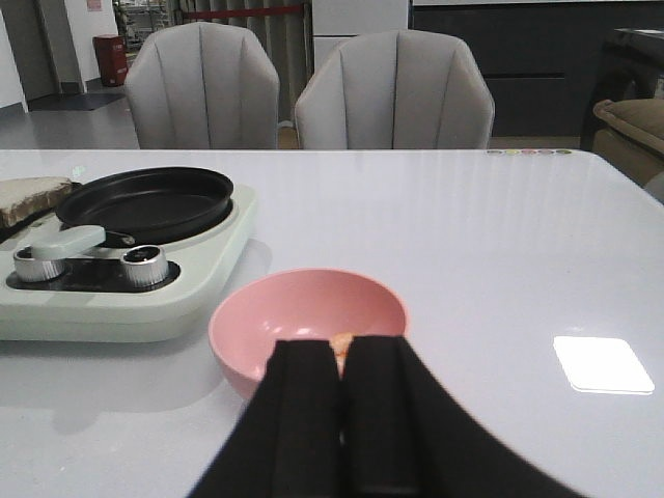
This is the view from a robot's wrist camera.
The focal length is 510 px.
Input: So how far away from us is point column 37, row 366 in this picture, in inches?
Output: 15.5 inches
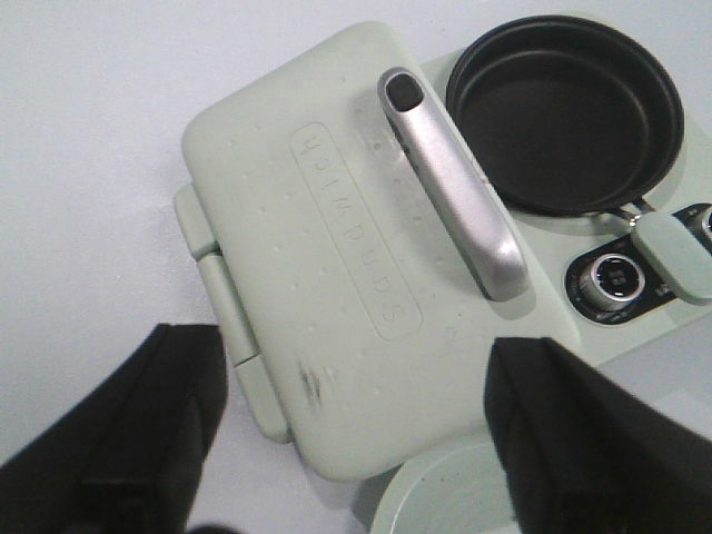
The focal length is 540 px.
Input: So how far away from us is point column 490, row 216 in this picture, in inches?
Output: 10.5 inches
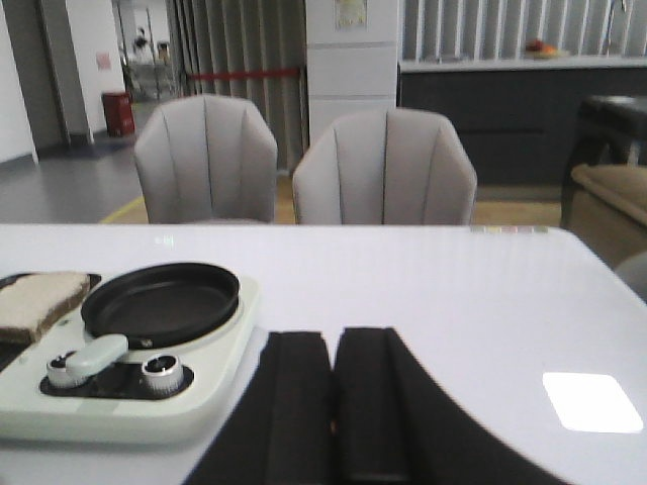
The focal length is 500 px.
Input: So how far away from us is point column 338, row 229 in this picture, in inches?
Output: 36.6 inches
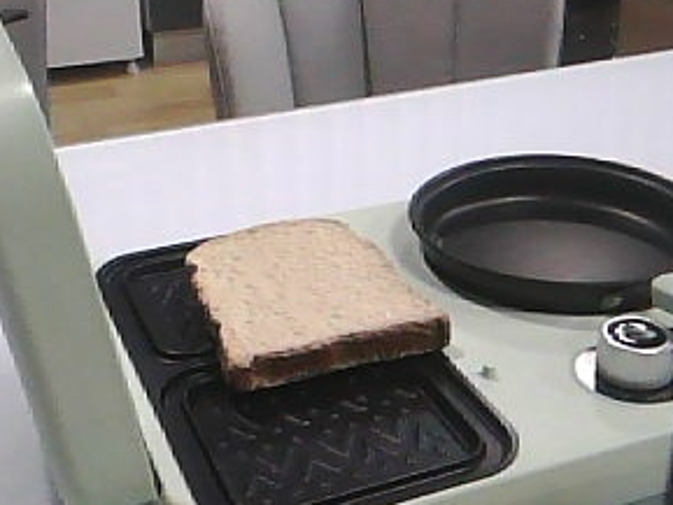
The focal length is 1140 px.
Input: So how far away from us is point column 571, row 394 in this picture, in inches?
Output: 20.0 inches
